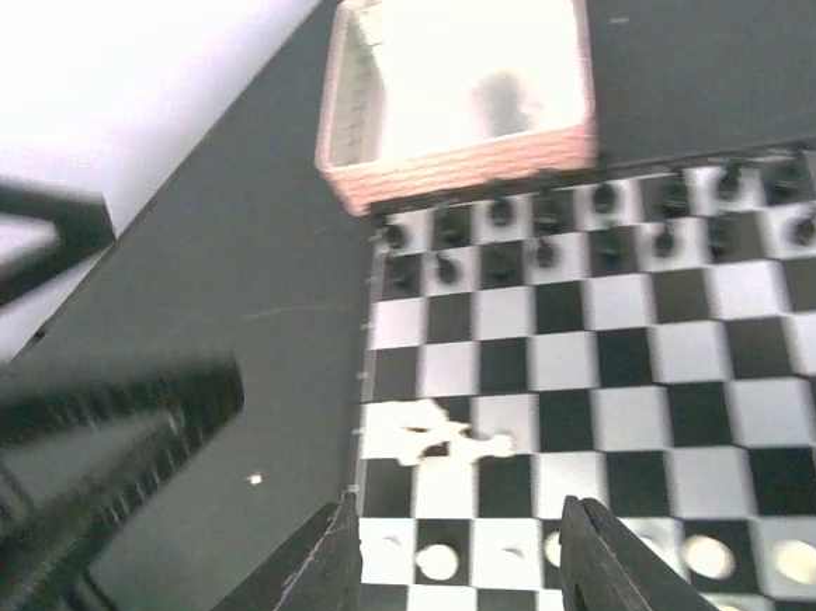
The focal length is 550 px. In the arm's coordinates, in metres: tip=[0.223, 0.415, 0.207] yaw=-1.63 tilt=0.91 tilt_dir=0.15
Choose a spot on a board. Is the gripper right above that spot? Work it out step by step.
Board: pixel (697, 385)
Going straight down, the gripper lands at: (559, 569)
Gap right in the picture: about 0.073 m
Gap up in the picture: about 0.082 m
Picture right, in the arm's axes = (cos(yaw), sin(yaw)) = (cos(-1.63), sin(-1.63)) = (-0.059, -0.998)
Picture up, in the arm's axes = (-sin(yaw), cos(yaw)) = (0.998, -0.059)
Move = gap right * picture right + gap up * picture up = 0.073 * (-0.059, -0.998) + 0.082 * (0.998, -0.059) = (0.078, -0.078) m
Target = tip + move = (0.223, 0.415) + (0.078, -0.078) = (0.301, 0.337) m
Distance to move = sqrt(0.078^2 + (-0.078)^2) = 0.110 m
Lined up (within 0.02 m)? 0.110 >= 0.02, so no
